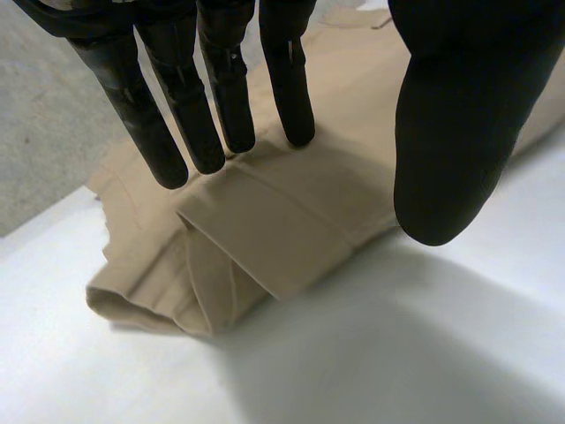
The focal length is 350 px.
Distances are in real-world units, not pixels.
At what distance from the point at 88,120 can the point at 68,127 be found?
0.032m

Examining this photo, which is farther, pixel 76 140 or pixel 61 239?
pixel 76 140

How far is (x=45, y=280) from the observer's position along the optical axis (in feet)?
0.956

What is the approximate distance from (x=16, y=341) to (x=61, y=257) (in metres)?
0.112

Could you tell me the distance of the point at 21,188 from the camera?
1.790 feet

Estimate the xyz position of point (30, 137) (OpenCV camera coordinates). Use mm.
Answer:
(-394, -121, 535)

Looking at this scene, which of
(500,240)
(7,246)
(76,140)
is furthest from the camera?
(76,140)

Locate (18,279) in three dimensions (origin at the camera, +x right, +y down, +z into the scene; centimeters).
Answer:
(-25.2, 6.1, 32.6)

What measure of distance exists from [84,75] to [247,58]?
291 millimetres

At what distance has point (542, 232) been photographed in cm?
17.3

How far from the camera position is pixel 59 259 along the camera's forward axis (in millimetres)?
320

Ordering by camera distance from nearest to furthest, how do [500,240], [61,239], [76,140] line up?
[500,240] < [61,239] < [76,140]

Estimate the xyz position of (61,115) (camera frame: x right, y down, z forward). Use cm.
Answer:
(-35.4, -15.9, 54.9)

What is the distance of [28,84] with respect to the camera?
0.518 metres

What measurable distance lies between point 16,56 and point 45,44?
0.043 metres

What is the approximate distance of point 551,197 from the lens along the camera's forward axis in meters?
0.187

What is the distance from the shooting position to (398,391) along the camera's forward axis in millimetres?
139

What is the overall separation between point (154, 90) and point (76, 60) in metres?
0.121

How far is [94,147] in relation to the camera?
1.914ft

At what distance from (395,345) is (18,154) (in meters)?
0.616

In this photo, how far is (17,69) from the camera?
507 mm

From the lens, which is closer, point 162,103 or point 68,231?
point 68,231
